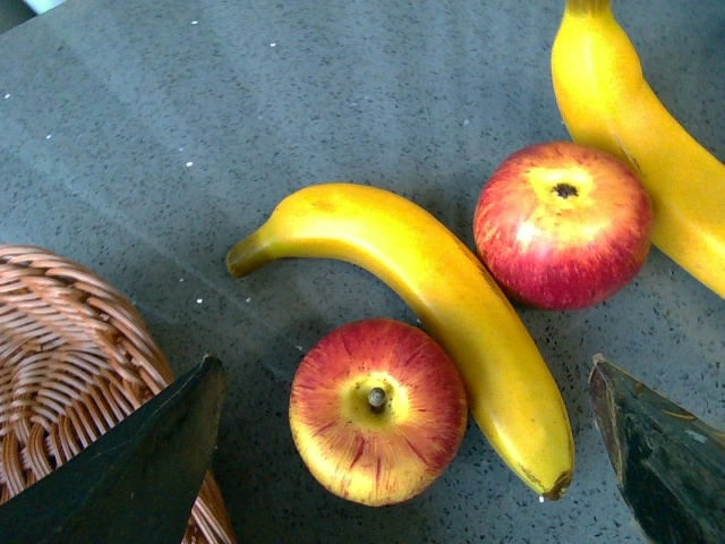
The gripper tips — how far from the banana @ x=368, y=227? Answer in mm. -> 120 mm
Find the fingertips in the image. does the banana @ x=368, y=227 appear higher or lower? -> higher
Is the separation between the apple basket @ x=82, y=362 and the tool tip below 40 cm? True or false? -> true
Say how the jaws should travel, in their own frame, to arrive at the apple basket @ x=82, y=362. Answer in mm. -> left by 159 mm, down by 90 mm, forward by 109 mm
